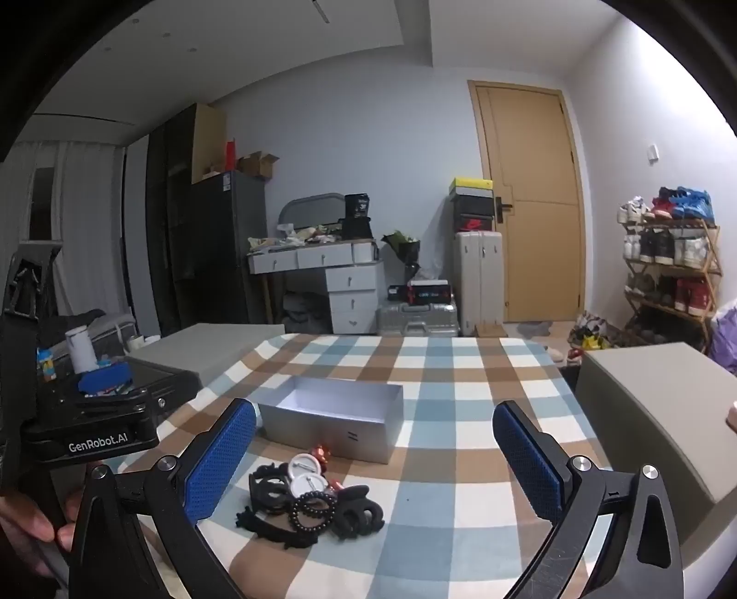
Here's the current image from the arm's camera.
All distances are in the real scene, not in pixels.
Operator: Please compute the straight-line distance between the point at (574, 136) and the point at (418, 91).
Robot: 1.42 meters
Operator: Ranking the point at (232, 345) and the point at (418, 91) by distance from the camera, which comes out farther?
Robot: the point at (418, 91)
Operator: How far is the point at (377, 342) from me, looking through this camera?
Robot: 0.75 meters
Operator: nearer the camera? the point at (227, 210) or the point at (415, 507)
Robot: the point at (415, 507)
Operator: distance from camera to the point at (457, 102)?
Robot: 1.78 meters
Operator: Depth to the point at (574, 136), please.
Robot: 1.63 meters
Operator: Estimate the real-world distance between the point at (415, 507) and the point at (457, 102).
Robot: 2.60 meters
